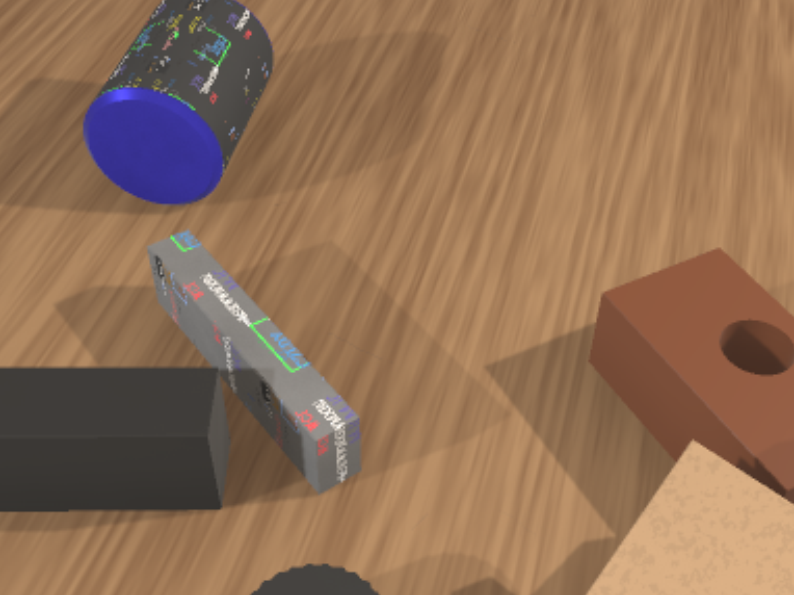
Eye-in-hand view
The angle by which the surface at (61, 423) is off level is 1 deg.
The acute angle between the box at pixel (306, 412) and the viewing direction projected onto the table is 36 deg.
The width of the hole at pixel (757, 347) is 0.034 metres.
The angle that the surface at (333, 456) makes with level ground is 90 deg.
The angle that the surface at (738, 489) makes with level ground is 33 deg.
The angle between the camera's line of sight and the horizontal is 44 deg.
